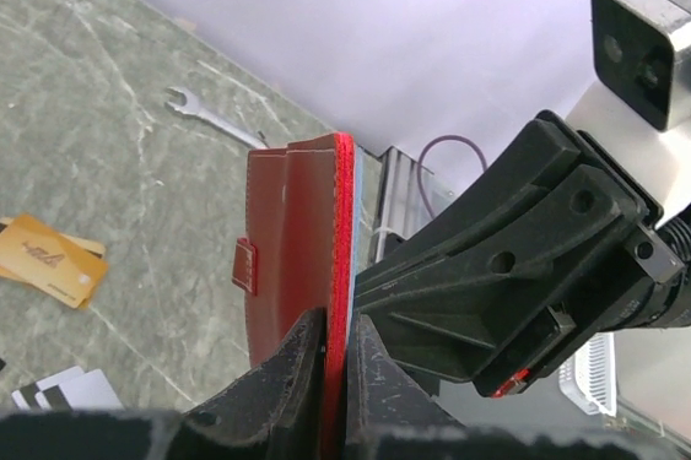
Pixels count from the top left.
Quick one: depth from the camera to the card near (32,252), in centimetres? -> 45.5 centimetres.
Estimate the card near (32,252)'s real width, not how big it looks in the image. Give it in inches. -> 2.0 inches.
